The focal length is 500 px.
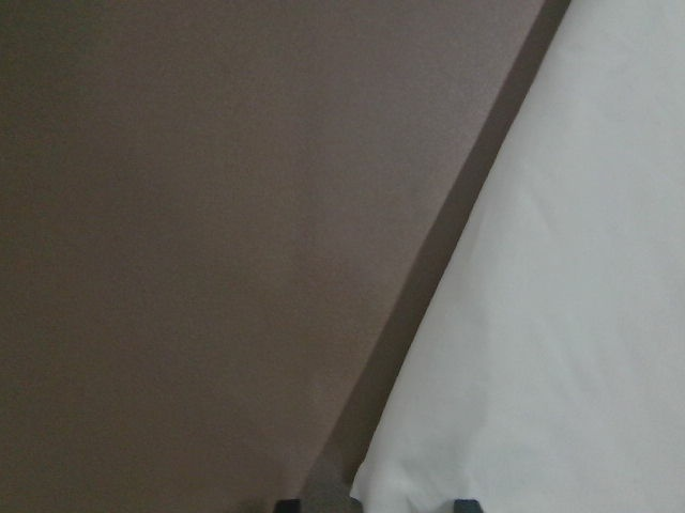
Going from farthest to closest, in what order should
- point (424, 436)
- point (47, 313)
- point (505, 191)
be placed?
point (505, 191), point (424, 436), point (47, 313)

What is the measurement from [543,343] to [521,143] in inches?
2.87

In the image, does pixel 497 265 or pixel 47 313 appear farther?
pixel 497 265

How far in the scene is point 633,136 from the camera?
0.20 m

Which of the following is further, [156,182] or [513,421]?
[513,421]

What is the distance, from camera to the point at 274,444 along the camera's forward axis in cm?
15.5

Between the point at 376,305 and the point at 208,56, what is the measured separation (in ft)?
0.31

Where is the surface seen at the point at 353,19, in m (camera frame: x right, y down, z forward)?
(0.004, -0.080, 0.165)

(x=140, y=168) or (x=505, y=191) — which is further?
(x=505, y=191)

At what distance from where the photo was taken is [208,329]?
14.9cm

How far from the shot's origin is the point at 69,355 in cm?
13.7

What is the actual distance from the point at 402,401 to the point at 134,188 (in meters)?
0.10

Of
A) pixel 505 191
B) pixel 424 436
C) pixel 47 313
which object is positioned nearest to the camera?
pixel 47 313

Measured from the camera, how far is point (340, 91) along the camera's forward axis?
0.16 meters

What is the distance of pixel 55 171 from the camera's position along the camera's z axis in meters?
0.14

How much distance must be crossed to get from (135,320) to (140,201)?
3.4cm

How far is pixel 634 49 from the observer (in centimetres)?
20.4

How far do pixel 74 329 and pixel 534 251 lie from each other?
150mm

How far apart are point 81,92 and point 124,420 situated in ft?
0.31

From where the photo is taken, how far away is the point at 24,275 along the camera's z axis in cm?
13.4

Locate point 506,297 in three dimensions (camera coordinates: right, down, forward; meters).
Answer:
(0.057, 0.013, 0.173)

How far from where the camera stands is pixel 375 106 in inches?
6.61

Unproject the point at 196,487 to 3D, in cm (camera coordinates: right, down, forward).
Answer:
(-4.4, 6.8, 14.8)
